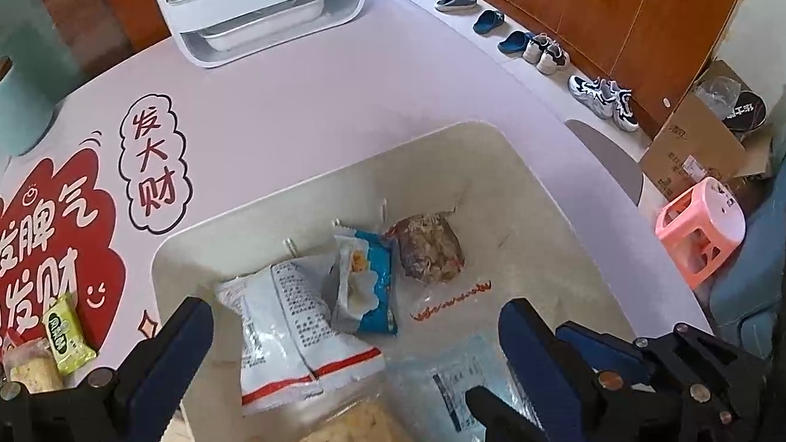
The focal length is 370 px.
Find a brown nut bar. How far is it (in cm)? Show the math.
Position in the image: (429, 253)
Edges: (414, 215), (439, 283)
Apparent size = √((439 - 414)² + (283 - 215)²) = 72 px
Actual size ≈ 5.1 cm
Distance = focal length · actual size / apparent size = 370 · 5.1 / 72 = 26.2 cm
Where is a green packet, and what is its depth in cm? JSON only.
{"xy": [68, 334], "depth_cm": 23.8}
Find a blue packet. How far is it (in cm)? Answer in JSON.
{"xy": [366, 286], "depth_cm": 23.9}
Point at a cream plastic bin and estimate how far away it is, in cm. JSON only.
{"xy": [529, 183], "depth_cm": 21.3}
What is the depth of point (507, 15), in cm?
166.9
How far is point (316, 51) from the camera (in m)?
0.421
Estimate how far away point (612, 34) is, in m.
1.156
